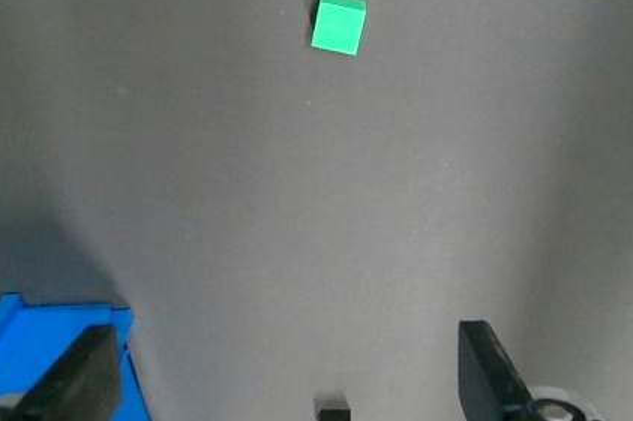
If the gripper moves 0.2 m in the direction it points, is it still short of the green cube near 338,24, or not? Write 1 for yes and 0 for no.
1
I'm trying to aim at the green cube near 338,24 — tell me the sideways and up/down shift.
0.018 m right, then 0.125 m up
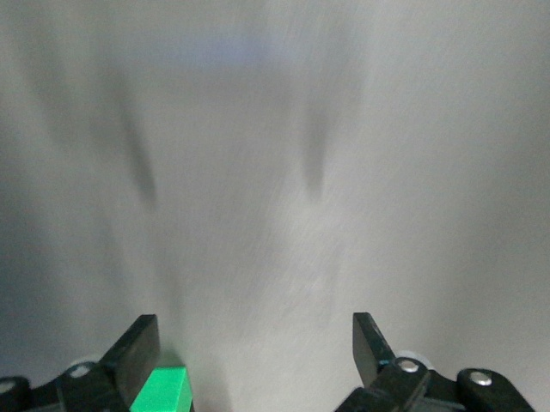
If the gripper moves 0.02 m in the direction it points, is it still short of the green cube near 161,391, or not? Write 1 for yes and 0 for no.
1
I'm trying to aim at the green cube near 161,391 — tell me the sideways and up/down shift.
0.066 m left, then 0.062 m down
